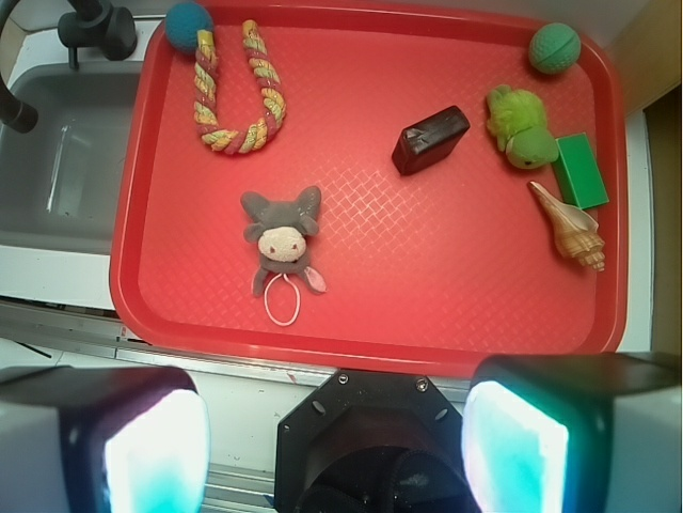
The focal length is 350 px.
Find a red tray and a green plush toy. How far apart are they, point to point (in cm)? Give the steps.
Red tray: at (352, 341), depth ≈ 28.1 cm
Green plush toy: at (520, 125), depth ≈ 26.3 cm
Gap across the image ≈ 21.2 cm
Depth gap = 28.1 - 26.3 = 1.8 cm
Total distance = sqrt(gap across the image^2 + depth gap^2) = sqrt(21.2^2 + 1.8^2) = 21.3 cm
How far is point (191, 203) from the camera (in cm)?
29.6
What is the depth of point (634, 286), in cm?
28.5
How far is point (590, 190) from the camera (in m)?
0.270
